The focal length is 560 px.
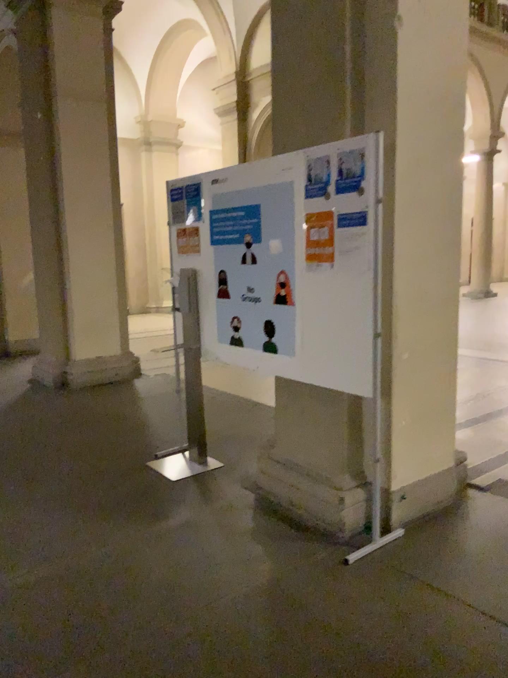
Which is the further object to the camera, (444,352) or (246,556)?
(444,352)

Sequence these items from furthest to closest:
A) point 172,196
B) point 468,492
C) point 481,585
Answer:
point 172,196, point 468,492, point 481,585

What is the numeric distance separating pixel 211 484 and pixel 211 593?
3.78ft

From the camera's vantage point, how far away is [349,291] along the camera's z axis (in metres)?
2.69

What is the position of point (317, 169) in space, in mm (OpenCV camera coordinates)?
(319, -798, 2771)

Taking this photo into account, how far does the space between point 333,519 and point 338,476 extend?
0.69 feet

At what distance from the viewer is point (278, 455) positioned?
327 cm

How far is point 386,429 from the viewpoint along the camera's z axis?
2.85 metres

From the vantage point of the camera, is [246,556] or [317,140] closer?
[246,556]

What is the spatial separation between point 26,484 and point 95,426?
1166 mm

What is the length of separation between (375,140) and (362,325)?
865 mm

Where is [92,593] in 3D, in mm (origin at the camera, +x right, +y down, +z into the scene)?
(-679, 1108, 2381)

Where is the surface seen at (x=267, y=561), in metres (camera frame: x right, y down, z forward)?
(0.07, 1.07, 2.62)

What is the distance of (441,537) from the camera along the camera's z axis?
2.81 metres

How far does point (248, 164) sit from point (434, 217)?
42.9 inches

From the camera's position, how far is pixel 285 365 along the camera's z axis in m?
3.10

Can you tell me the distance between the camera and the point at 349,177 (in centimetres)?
261

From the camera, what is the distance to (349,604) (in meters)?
2.28

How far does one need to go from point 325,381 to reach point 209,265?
46.3 inches

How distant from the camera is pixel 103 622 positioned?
2188mm

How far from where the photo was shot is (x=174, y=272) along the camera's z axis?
3.81 meters

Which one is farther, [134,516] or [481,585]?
[134,516]

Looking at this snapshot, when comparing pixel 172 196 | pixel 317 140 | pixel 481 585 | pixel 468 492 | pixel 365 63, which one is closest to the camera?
pixel 481 585
